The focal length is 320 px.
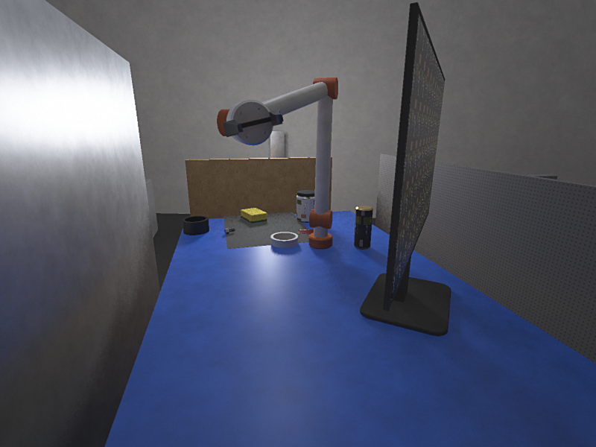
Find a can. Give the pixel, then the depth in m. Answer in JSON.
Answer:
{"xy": [363, 227], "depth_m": 0.995}

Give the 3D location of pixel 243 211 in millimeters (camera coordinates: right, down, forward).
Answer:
(-233, -52, 1356)

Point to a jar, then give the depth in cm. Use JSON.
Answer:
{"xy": [305, 205], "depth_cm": 128.4}

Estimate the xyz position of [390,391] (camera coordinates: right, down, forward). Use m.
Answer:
(0.135, 0.247, 0.469)

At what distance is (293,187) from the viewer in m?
1.729

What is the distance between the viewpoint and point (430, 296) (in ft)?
2.351

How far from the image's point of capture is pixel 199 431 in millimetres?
406

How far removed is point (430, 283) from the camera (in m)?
0.775

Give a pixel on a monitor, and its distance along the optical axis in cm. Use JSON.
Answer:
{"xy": [416, 106], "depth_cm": 41.0}

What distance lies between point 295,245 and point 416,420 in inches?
26.62

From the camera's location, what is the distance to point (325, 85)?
90.8 centimetres

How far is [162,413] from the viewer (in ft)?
1.418

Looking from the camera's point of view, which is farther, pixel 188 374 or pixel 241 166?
pixel 241 166

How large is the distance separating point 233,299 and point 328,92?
2.050 feet

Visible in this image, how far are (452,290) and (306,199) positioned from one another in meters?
0.667

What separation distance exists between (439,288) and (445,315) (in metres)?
0.118

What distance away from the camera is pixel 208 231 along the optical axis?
3.901 feet

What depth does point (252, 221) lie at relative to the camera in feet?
4.258

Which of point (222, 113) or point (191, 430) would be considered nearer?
point (191, 430)
